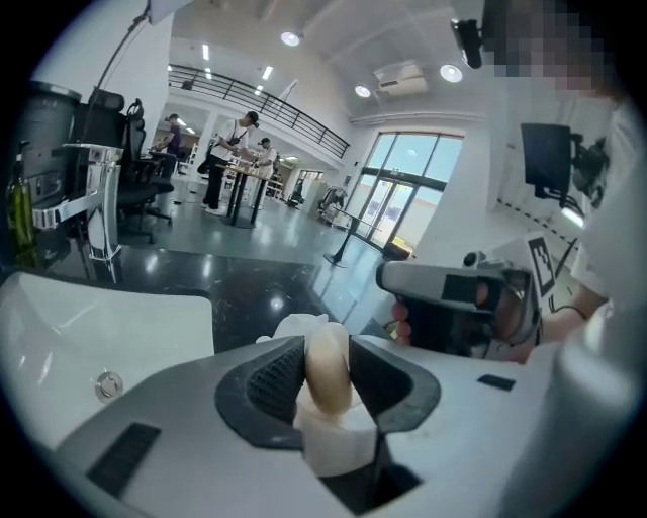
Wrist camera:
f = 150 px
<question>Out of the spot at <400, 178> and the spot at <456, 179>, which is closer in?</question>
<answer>Looking at the spot at <400, 178> and the spot at <456, 179>, the camera sits closer to the spot at <456, 179>.</answer>
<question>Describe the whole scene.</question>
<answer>In the foreground, a gripper holds a pale oval object beside a white basin, a chrome faucet and a dark counter, while a person at the right holds another handheld device. Behind them is a spacious room with a high ceiling, an upper level with a railing, and tall glass doors. A few people stand around a table in the background, and there are office chairs on the left.</answer>
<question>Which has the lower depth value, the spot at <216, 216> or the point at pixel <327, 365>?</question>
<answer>Comparing the spot at <216, 216> and the point at pixel <327, 365>, the smaller distance from the camera belongs to the point at pixel <327, 365>.</answer>
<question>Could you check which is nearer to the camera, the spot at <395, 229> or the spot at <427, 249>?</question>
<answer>Of the spot at <395, 229> and the spot at <427, 249>, the camera is closer to the spot at <427, 249>.</answer>
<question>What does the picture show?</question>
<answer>A gripper's dark jaws hold a pale, rounded object near a dark, shiny counter in a large, bright indoor space.</answer>
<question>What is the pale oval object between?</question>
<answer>The gripper's two dark jaws</answer>
